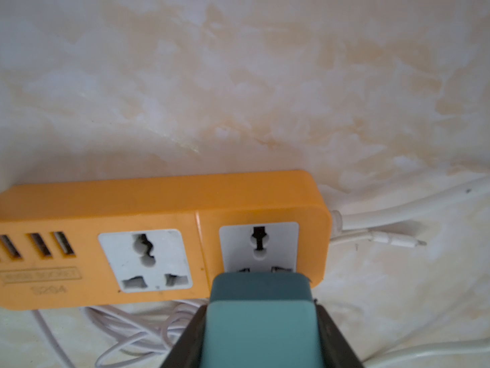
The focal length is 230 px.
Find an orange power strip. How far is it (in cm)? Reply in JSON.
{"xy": [99, 242], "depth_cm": 9.2}
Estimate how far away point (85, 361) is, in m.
0.176
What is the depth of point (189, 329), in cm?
7.3
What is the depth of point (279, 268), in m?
0.099
